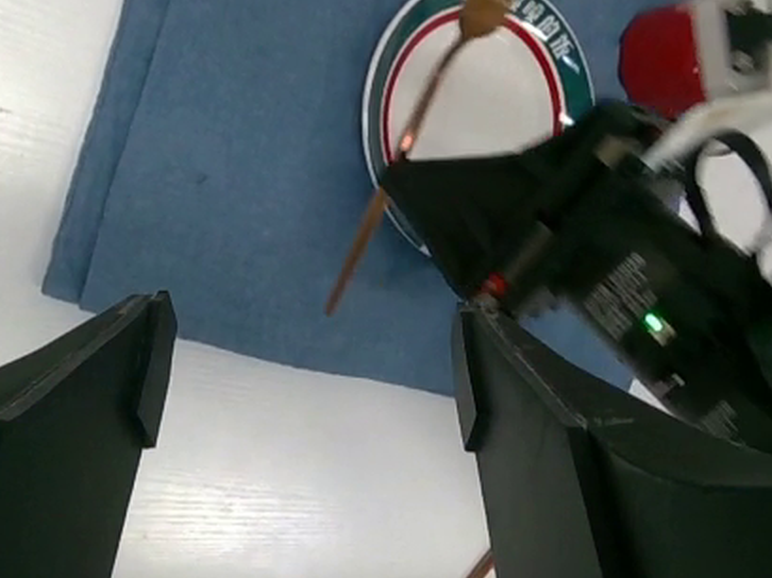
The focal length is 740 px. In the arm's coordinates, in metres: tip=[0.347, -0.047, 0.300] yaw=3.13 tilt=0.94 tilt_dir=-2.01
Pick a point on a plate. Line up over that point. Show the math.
Plate: pixel (516, 85)
Spot straight below the gripper: (66, 238)
Error right in the picture ≈ 0.307 m
Error up in the picture ≈ 0.103 m
Picture right, in the arm's axes = (cos(yaw), sin(yaw)) = (cos(3.13), sin(3.13)) = (-1.000, 0.012)
Picture up, in the arm's axes = (-sin(yaw), cos(yaw)) = (-0.012, -1.000)
Move = error right * picture right + error up * picture up = 0.307 * (-1.000, 0.012) + 0.103 * (-0.012, -1.000) = (-0.308, -0.099) m
Goal = tip + move = (0.347, -0.047) + (-0.308, -0.099) = (0.039, -0.146) m
Length of the move = sqrt((-0.308)^2 + (-0.099)^2) = 0.324 m
Lined up to begin with (within 0.02 m)? 0.324 >= 0.02, so no
